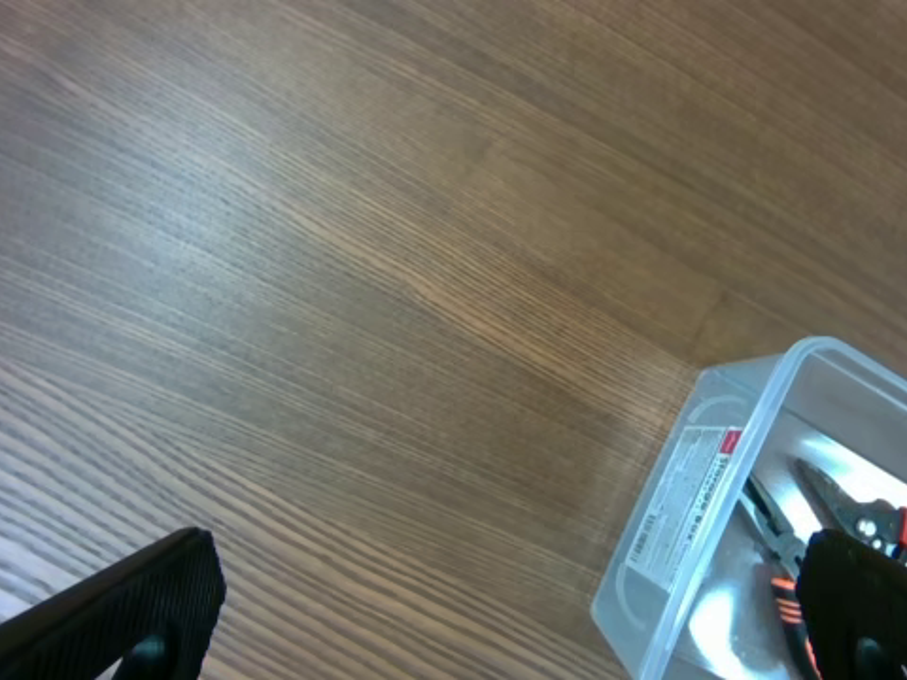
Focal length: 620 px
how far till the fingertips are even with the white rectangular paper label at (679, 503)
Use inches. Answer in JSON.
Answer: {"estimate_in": 6.2}
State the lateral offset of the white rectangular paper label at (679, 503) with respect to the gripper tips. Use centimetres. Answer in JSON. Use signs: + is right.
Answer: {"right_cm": 7.9}
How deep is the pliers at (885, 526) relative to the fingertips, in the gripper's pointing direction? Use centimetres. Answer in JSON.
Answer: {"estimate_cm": 21.1}
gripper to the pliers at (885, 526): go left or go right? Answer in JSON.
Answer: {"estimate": "right"}
